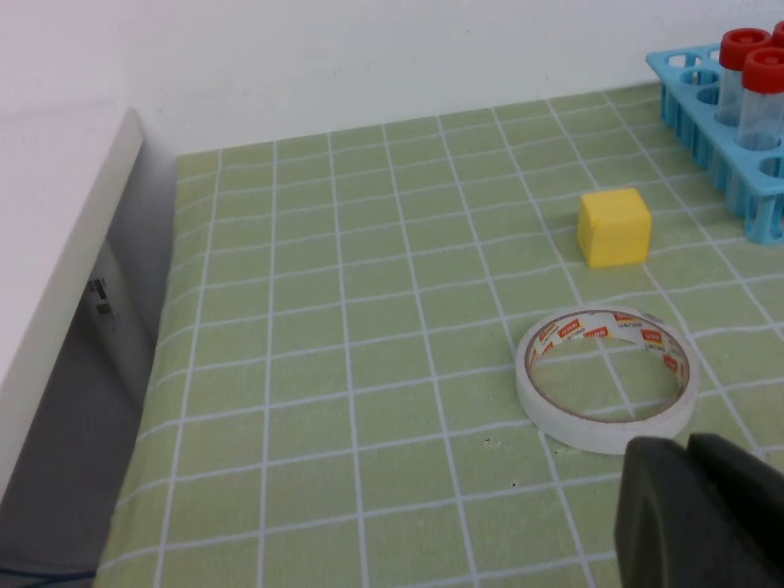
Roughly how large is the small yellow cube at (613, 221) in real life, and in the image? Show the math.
Physical size: about 5.1 cm
Endpoints: (610, 190), (618, 265)
Apparent size = sqrt((618 - 610)^2 + (265 - 190)^2) = 75 px
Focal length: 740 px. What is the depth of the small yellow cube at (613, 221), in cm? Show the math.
Depth = focal length * physical size / apparent size = 740 * 5.1 / 75 = 50.3 cm
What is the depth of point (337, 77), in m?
0.687
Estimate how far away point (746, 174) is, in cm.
48.2
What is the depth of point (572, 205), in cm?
57.4
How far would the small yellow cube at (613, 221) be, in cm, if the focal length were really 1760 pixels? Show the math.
Depth = focal length * physical size / apparent size = 1760 * 5.1 / 75 = 119.7 cm
